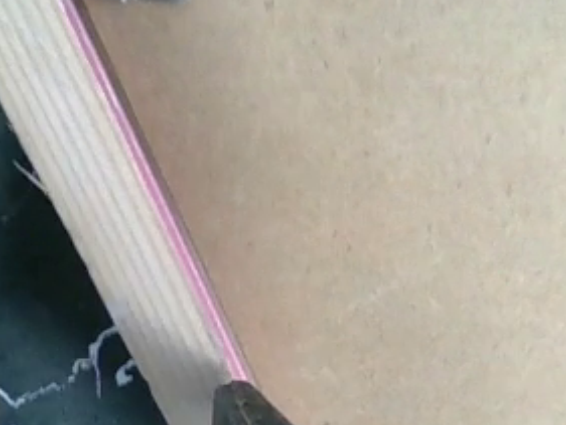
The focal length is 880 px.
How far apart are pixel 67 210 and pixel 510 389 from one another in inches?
3.64

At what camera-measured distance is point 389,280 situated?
16.4 centimetres

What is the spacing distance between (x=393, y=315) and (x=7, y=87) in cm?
8.1

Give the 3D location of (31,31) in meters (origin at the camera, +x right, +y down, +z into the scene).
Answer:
(-0.037, -0.027, 0.128)

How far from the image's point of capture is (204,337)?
151 mm

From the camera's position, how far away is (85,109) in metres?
0.133

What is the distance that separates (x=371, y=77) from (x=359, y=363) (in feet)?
0.176

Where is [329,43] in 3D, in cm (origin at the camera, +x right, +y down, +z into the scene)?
(0.7, -2.7, 14.8)

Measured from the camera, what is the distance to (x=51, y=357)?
16.8 centimetres

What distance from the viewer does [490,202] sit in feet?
0.530

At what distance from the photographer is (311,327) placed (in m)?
0.165

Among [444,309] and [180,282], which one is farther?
[444,309]

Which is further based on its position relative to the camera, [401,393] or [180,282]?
[401,393]

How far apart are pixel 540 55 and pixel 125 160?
0.070m

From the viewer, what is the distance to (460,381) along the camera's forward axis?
0.566 feet

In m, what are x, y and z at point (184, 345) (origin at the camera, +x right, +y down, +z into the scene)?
(-0.017, 0.023, 0.151)

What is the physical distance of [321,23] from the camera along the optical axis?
147 mm

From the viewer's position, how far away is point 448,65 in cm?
15.3

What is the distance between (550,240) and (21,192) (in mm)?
96

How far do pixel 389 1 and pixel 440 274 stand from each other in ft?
0.163

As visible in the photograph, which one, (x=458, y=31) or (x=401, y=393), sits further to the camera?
(x=401, y=393)
